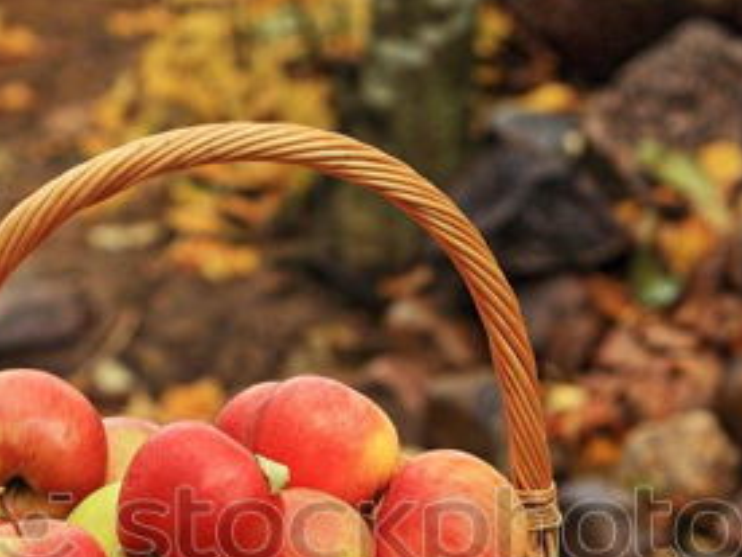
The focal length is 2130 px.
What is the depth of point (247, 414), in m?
2.305
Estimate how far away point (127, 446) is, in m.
2.346
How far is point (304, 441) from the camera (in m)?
2.248
